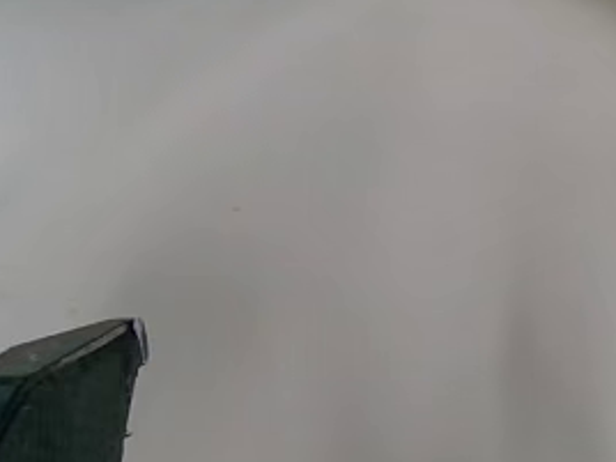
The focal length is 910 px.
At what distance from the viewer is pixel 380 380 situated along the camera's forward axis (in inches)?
7.25

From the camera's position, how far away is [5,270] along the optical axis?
0.660 feet

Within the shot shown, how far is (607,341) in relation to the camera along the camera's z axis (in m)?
0.19

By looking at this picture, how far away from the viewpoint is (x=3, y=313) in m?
0.19

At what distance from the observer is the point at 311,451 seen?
0.17m

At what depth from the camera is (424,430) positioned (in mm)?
176

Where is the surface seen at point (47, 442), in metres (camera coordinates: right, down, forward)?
(-0.021, 0.018, 0.077)

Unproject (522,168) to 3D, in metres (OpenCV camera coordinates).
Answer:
(0.057, -0.016, 0.237)

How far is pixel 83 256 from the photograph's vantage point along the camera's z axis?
0.20 m

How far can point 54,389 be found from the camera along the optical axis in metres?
0.08

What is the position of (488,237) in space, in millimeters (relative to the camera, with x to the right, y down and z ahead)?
(44, 2, 217)

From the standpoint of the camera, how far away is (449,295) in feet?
0.66
